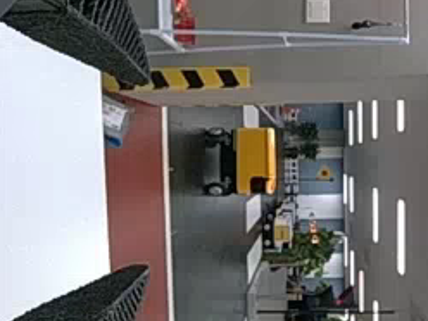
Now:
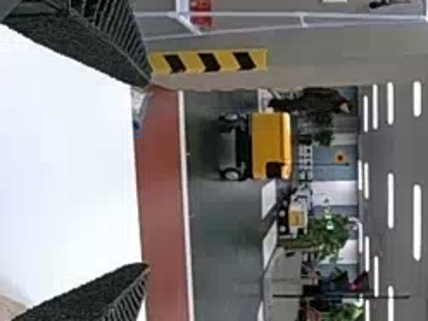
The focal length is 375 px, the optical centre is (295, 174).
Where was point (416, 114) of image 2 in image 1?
[400, 130]
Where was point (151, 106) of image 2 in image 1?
[132, 121]
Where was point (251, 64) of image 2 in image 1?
[234, 82]
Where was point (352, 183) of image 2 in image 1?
[338, 197]
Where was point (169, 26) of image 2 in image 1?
[153, 43]
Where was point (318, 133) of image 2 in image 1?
[304, 147]
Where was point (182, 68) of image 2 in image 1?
[164, 84]
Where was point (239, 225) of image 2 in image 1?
[222, 240]
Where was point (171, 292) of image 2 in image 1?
[151, 311]
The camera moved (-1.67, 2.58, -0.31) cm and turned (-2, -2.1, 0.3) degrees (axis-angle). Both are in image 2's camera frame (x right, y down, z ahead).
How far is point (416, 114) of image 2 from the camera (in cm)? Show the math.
In image 1: (400, 130)
Lens distortion: small
Without the rotation = (400, 130) rotated by (2, 2.1, -0.3) degrees = (415, 116)
Disparity in y = 116 - 114 = 2 px, too small to triangulate
Depth: about 623.7 cm
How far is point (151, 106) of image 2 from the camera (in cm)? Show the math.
In image 1: (132, 121)
Lens distortion: small
Without the rotation = (132, 121) rotated by (2, 2.1, -0.3) degrees = (147, 109)
Disparity in x = 147 - 151 = -4 px, too small to triangulate
Depth: about 242.6 cm
